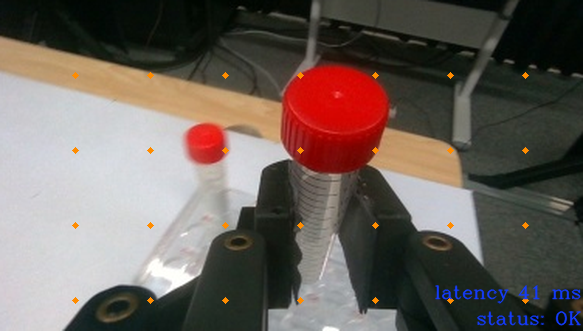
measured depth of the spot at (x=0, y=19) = 1.2 m
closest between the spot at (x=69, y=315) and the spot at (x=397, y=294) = The spot at (x=397, y=294)
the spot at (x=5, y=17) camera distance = 1.2 m
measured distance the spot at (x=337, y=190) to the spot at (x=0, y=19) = 1.7 m
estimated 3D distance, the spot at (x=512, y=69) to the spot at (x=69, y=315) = 2.2 m
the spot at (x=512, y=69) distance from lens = 1.9 m
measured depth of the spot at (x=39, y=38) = 1.3 m
